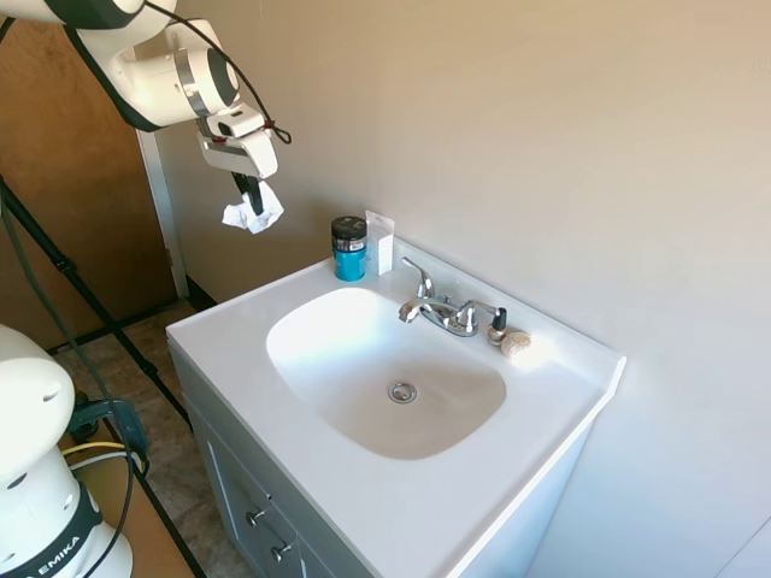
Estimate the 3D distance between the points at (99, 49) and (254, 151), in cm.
28.7
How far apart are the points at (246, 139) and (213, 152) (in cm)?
13.6
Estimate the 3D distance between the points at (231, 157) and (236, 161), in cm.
1.4
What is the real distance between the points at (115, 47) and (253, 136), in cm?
28.1
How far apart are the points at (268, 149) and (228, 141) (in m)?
0.07
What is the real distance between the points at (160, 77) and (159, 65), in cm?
2.0
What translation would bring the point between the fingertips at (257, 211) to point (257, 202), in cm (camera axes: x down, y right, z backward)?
-1.4, 0.5, 1.9
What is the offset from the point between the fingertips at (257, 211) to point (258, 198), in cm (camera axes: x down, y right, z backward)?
-2.3, 0.9, 2.2
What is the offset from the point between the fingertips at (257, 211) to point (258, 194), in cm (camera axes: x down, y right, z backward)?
-2.9, 1.0, 2.6
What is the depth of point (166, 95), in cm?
68.9
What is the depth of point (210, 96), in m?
0.70
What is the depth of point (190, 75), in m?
0.68
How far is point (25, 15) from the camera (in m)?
0.35
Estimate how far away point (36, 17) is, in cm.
35.1
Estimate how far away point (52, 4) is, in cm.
33.1
